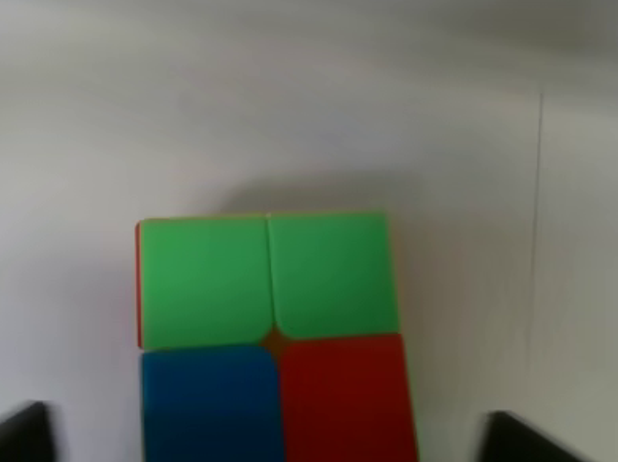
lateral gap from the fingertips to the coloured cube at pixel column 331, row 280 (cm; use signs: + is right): +1.3
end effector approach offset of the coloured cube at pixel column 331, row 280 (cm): 2.0
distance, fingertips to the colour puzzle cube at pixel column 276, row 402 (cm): 0.3
